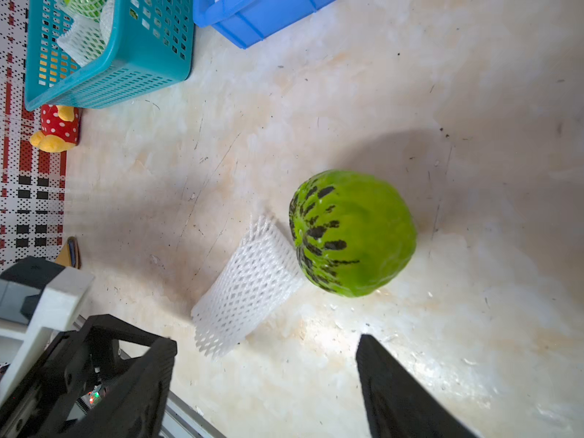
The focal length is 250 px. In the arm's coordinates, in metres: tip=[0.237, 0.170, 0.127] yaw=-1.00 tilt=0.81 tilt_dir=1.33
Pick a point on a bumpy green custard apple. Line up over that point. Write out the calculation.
Bumpy green custard apple: at (351, 222)
Spot straight below the gripper: (351, 297)
Gap right in the picture ≈ 0.020 m
Gap up in the picture ≈ 0.050 m
Picture right, in the arm's axes = (cos(yaw), sin(yaw)) = (cos(-1.00), sin(-1.00)) = (0.540, -0.841)
Picture up, in the arm's axes = (-sin(yaw), cos(yaw)) = (0.841, 0.540)
Move = gap right * picture right + gap up * picture up = 0.020 * (0.540, -0.841) + 0.050 * (0.841, 0.540) = (0.053, 0.010) m
Target = tip + move = (0.237, 0.170) + (0.053, 0.010) = (0.290, 0.180) m
Length of the move = sqrt(0.053^2 + 0.010^2) = 0.054 m
Lined up already (within 0.02 m)? 0.054 >= 0.02, so no
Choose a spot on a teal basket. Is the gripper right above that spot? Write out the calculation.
Teal basket: at (144, 61)
Spot straight below the gripper: (351, 297)
Gap right in the picture ≈ -0.188 m
Gap up in the picture ≈ 0.217 m
Picture right, in the arm's axes = (cos(yaw), sin(yaw)) = (cos(-1.00), sin(-1.00)) = (0.540, -0.841)
Picture up, in the arm's axes = (-sin(yaw), cos(yaw)) = (0.841, 0.540)
Move = gap right * picture right + gap up * picture up = -0.188 * (0.540, -0.841) + 0.217 * (0.841, 0.540) = (0.081, 0.275) m
Target = tip + move = (0.237, 0.170) + (0.081, 0.275) = (0.318, 0.445) m
Length of the move = sqrt(0.081^2 + 0.275^2) = 0.287 m
Lined up (within 0.02 m)? 0.287 >= 0.02, so no
